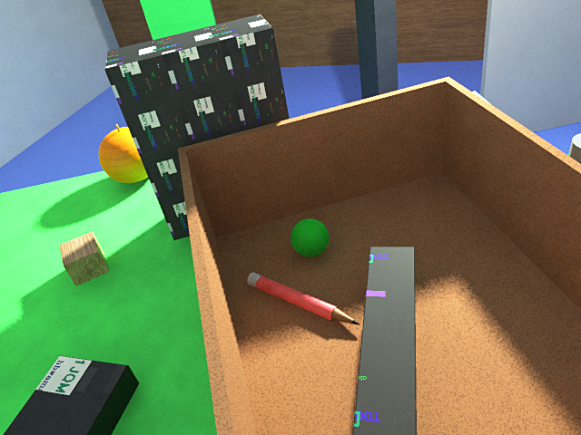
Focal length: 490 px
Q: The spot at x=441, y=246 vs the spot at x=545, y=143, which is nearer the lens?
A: spot at x=545, y=143
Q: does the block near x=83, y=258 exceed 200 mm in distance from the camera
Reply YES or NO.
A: YES
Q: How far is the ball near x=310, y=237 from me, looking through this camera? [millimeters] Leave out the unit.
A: 483
